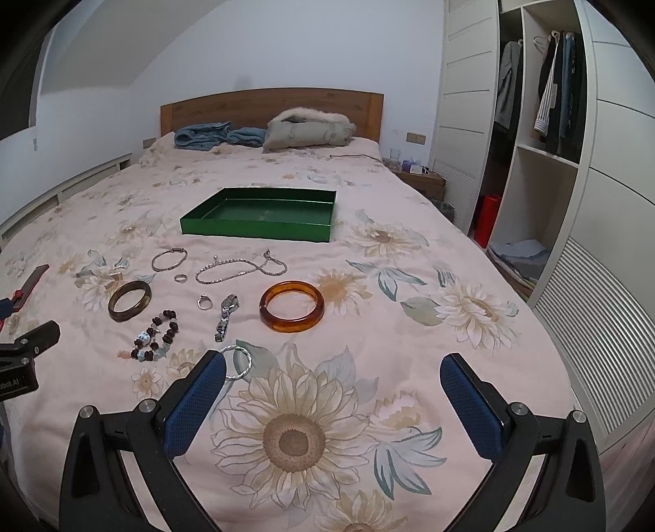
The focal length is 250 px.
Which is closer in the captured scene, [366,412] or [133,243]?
[366,412]

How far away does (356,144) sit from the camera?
144.7 cm

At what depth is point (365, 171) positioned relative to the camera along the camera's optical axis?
3.416 feet

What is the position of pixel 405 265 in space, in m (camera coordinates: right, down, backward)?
(0.111, -0.021, -0.382)

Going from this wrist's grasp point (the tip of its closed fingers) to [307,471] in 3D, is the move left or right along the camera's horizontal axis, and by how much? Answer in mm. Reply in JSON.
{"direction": "left", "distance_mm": 21}

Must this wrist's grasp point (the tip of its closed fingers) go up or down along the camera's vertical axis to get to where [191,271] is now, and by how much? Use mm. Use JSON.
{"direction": "up", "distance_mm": 49}

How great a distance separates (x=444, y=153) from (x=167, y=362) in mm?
2054

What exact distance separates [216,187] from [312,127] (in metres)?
0.88

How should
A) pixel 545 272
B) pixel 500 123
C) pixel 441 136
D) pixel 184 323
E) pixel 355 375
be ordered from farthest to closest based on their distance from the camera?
1. pixel 441 136
2. pixel 500 123
3. pixel 545 272
4. pixel 184 323
5. pixel 355 375

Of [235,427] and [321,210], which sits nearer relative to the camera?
[235,427]

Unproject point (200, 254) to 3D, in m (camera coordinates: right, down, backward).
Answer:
(-0.221, -0.040, -0.377)

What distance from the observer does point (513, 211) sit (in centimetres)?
116.2

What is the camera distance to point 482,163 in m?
1.20

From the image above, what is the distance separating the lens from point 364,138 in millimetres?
1728

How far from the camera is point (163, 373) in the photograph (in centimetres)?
20.0

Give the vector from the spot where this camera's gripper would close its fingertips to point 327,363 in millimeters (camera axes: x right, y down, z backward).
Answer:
(-7, 44, -104)

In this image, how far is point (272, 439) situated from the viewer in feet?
0.55

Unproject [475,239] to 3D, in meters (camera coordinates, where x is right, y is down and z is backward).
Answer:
(0.947, -0.266, -1.483)

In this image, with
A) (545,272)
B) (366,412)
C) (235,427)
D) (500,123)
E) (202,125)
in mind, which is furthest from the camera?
(202,125)

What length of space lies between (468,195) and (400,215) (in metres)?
1.16

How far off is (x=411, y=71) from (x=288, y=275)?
2.09 metres

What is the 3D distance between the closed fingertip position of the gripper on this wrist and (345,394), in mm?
103

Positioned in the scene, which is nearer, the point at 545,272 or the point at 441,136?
the point at 545,272

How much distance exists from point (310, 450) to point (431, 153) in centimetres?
224.2

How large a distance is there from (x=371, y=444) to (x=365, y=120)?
2.01 meters

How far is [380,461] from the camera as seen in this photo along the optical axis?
0.16 m

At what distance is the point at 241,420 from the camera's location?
17.7cm
